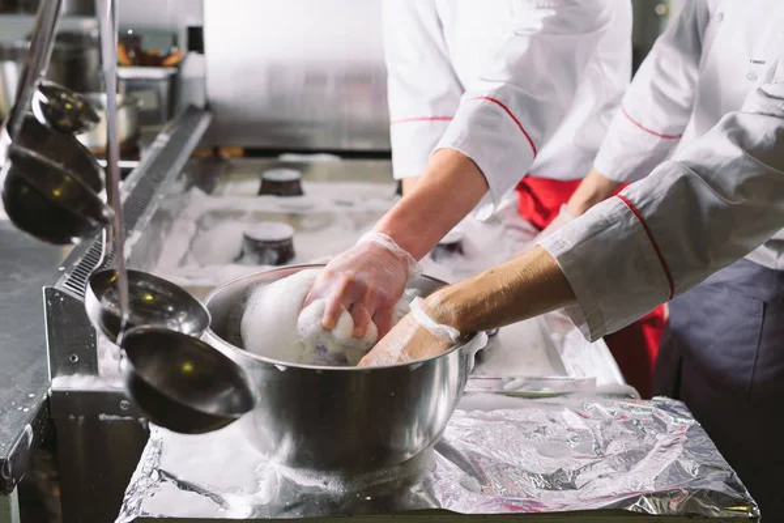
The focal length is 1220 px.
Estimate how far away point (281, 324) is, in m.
1.296
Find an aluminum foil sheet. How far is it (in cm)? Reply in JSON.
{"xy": [463, 468], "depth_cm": 128.7}
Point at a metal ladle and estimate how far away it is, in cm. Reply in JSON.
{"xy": [63, 109], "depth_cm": 110.7}
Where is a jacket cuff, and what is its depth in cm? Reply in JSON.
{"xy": [609, 268], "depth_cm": 130.4}
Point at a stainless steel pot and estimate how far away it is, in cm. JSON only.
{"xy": [340, 396], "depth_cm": 115.8}
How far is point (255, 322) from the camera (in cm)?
129.9
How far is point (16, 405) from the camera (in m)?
1.404
